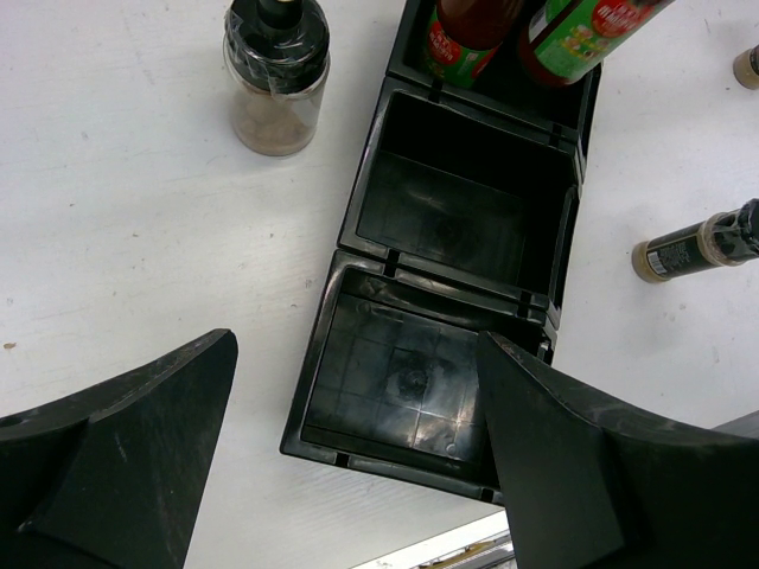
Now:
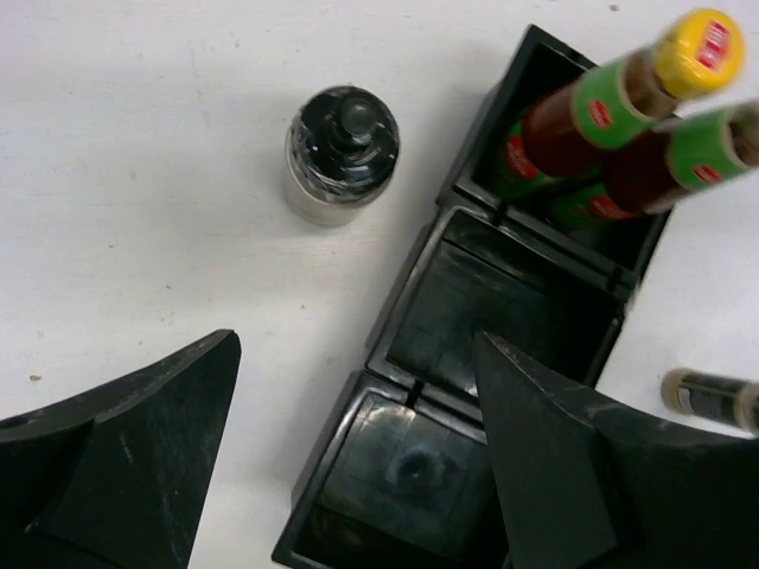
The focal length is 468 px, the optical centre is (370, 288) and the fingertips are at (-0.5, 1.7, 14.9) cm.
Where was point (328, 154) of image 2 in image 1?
[262, 34]
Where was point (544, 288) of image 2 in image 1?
[498, 178]
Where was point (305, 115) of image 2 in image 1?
[234, 5]
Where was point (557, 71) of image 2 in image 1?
out of view
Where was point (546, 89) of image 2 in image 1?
out of view
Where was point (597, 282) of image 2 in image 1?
[539, 140]
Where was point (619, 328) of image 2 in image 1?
[576, 196]
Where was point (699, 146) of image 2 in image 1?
out of view
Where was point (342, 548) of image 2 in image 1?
[351, 444]
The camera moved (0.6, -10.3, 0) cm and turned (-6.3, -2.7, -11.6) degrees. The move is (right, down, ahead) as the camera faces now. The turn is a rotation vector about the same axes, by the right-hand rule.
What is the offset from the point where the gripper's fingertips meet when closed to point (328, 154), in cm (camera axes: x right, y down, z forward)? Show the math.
Same point in image 1: (262, 34)
Lens distortion: small
Without the rotation = (262, 34) rotated by (6.3, 2.7, 11.6) degrees = (340, -51)
Parallax in y = -51 - 154 = -205 px
Pixels from centre = -51 - 288 = -339 px
Depth = (focal length × move down - pixels from centre × move ahead) / parallax = (468 × (-10.3) - (-339) × 0) / (-205) = (-4820.4 - 0) / (-205) = -4820.4 / (-205) = 23.5 cm
Right of the camera = (x - centre x) × depth / focal length = (328 - 370) × 23.5 / 468 = -2.1 cm
Down from the camera = (y - centre y) × depth / focal length = (154 - 288) × 23.5 / 468 = -6.7 cm
From the fingertips = (right, down, depth) - fingertips = (-2.1, -6.7, 23.5) - (-0.5, 1.7, 14.9) = (-1.6, -8.4, 8.6) cm
Would closing now pinch that exact spot? no
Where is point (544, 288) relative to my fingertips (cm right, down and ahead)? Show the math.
Same point in image 1: (498, 178)
Lens distortion: small
Without the rotation = (498, 178) rotated by (6.3, 2.7, 11.6) degrees = (552, 152)
Parallax in y = 152 - 288 = -136 px
Pixels from centre = 152 - 288 = -136 px
Depth = (focal length × move down - pixels from centre × move ahead) / parallax = (468 × (-10.3) - (-136) × 0) / (-136) = (-4820.4 - 0) / (-136) = -4820.4 / (-136) = 35.4 cm
Right of the camera = (x - centre x) × depth / focal length = (544 - 370) × 35.4 / 468 = 13.2 cm
Down from the camera = (y - centre y) × depth / focal length = (288 - 288) × 35.4 / 468 = 0.0 cm
From the fingertips = (right, down, depth) - fingertips = (13.2, 0.0, 35.4) - (-0.5, 1.7, 14.9) = (13.7, -1.7, 20.5) cm
Would closing now pinch that exact spot? no
